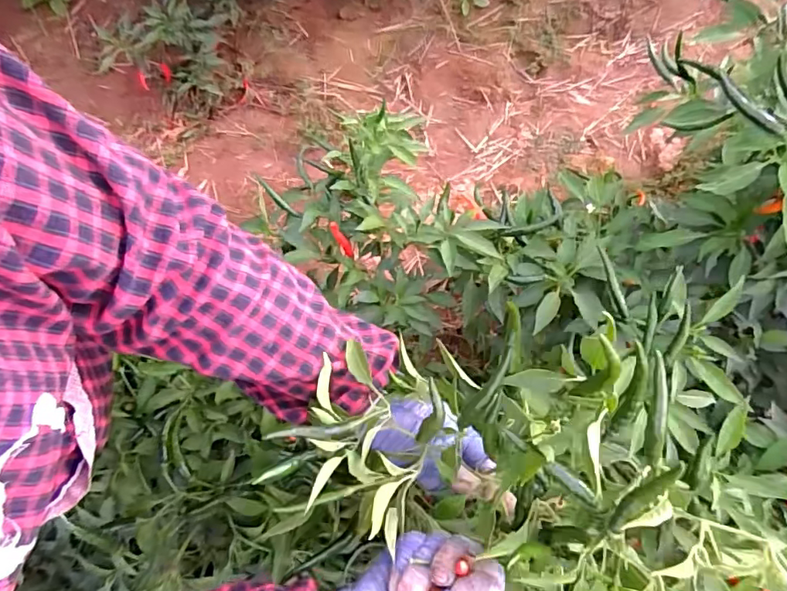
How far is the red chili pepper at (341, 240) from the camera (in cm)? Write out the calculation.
Edge pixels: (330, 222), (353, 258)
Real size ≈ 5.2 cm
Size in pixels = sqrt((353 - 330)^2 + (258 - 222)^2) = 43 px
Focal length ≈ 510 px
Depth = focal length * real size / size in pixels = 510 * 5.2 / 43 = 61.7 cm
